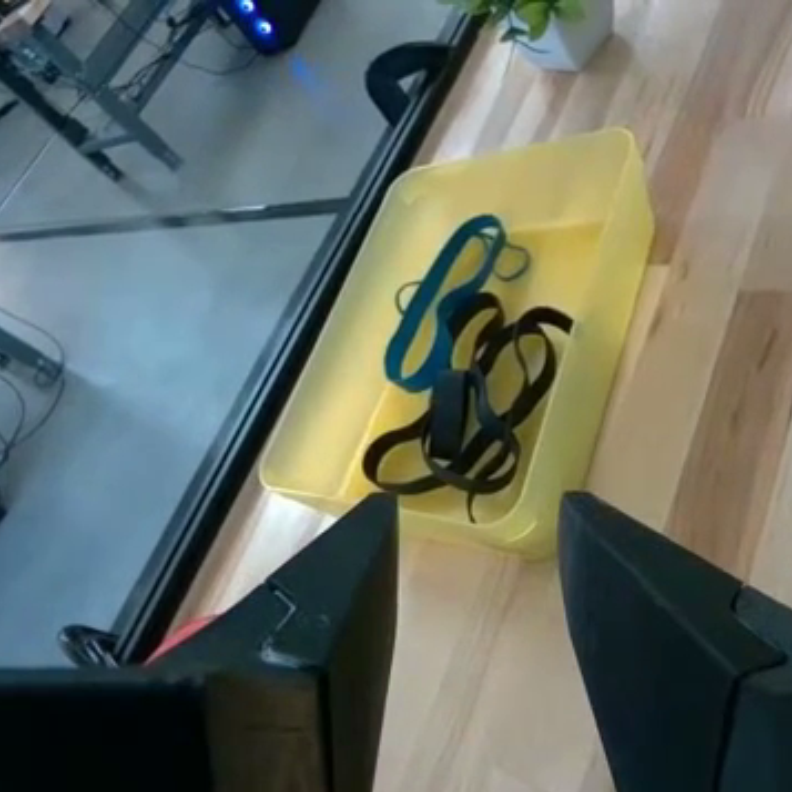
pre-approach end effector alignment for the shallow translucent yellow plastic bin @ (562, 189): right by 79 millimetres, then up by 27 millimetres
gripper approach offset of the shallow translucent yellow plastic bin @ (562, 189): 403 millimetres
